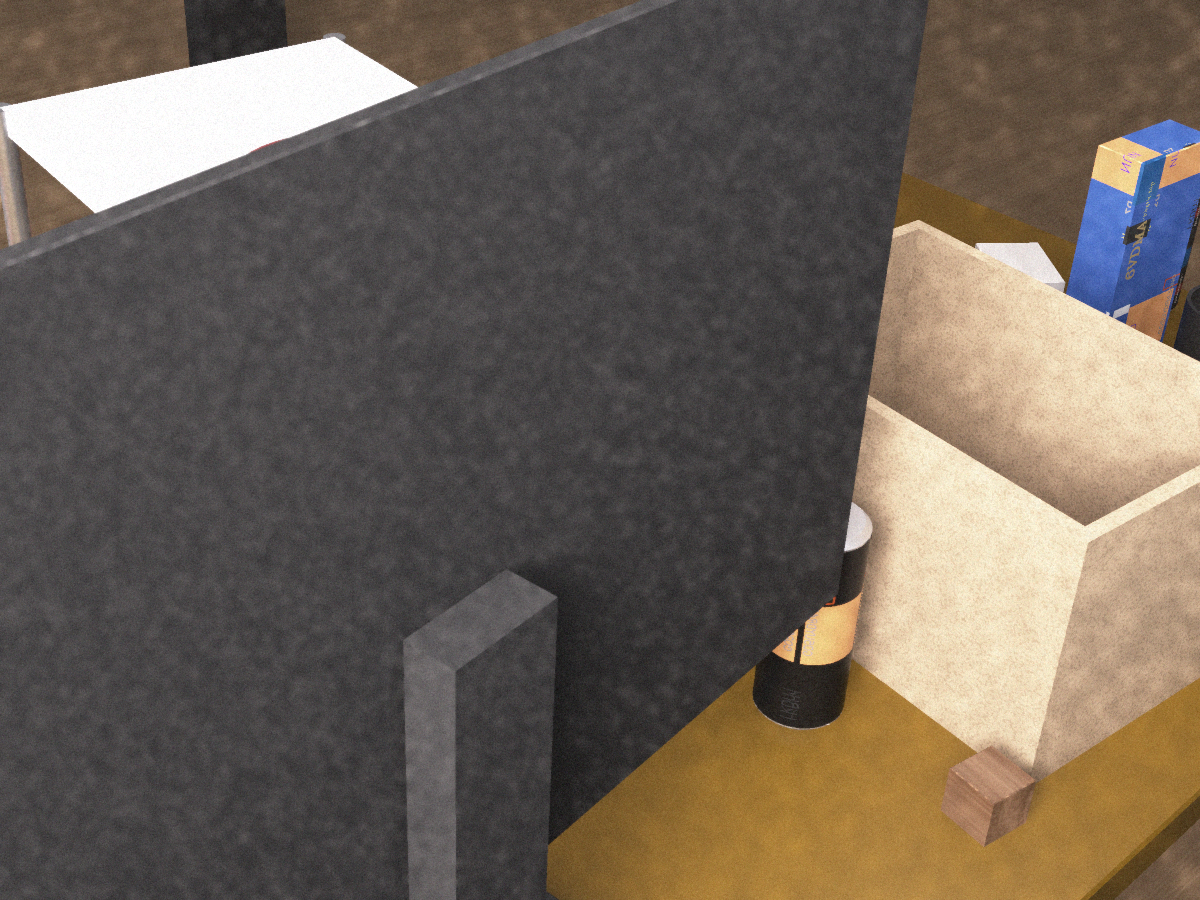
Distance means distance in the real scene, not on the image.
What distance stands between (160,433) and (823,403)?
408mm

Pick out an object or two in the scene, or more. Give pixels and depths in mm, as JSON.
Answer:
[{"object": "cube", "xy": [988, 795], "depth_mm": 910}]

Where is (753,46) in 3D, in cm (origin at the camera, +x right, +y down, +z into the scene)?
(5.7, -15.0, 64.8)

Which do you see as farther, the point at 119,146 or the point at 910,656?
the point at 910,656

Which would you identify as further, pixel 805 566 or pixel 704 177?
pixel 805 566

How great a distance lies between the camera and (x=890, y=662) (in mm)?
1019

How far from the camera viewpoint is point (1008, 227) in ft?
5.087

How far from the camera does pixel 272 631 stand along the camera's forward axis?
55.4 centimetres

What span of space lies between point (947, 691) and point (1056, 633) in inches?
3.98

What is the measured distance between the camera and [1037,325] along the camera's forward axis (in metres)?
1.099

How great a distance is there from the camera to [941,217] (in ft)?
5.123

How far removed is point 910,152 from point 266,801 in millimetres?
3286

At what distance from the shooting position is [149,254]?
0.452 meters

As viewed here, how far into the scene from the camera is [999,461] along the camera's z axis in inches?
45.82

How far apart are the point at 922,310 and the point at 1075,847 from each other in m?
0.396

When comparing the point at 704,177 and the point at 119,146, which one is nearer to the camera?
the point at 704,177

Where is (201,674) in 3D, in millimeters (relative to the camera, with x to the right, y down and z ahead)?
(-122, 69, 534)

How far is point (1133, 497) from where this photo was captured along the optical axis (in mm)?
1082
